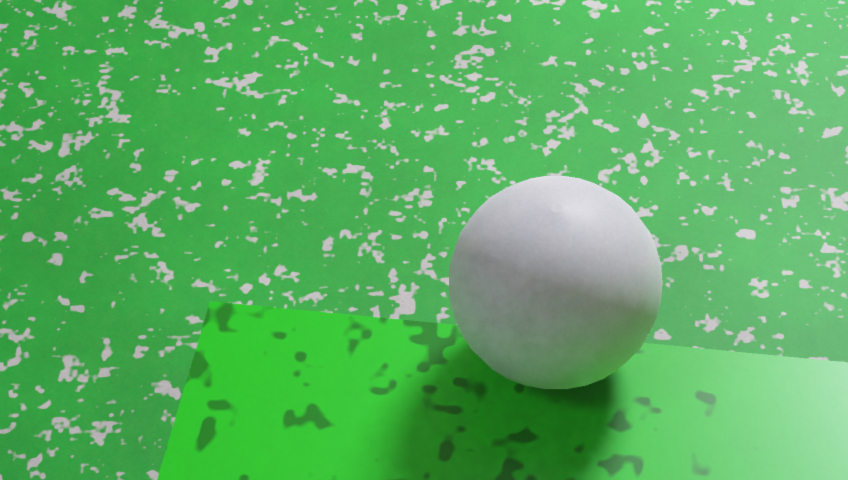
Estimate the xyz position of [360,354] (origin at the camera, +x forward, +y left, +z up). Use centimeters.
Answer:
(46.9, 1.5, -2.6)

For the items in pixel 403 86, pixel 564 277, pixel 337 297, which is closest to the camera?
pixel 564 277

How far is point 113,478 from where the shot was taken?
0.447 meters

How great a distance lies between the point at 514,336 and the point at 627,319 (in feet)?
0.080

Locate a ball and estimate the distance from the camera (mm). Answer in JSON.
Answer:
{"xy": [555, 282], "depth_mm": 427}

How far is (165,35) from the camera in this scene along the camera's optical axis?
547 mm

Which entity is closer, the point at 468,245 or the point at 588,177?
the point at 468,245

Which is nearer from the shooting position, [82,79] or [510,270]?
[510,270]

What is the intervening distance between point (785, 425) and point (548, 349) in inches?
2.34

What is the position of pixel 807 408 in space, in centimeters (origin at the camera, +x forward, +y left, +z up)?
(45.4, -8.5, -3.7)

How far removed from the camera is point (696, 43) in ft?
1.767

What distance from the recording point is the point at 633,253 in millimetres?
434

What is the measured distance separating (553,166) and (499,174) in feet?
0.045

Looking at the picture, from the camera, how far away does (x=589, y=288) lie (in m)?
0.428

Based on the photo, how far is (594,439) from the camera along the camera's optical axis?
17.72 inches

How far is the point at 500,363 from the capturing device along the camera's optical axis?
1.445ft

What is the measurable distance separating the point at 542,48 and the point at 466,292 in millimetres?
121

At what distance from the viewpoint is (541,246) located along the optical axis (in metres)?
0.429
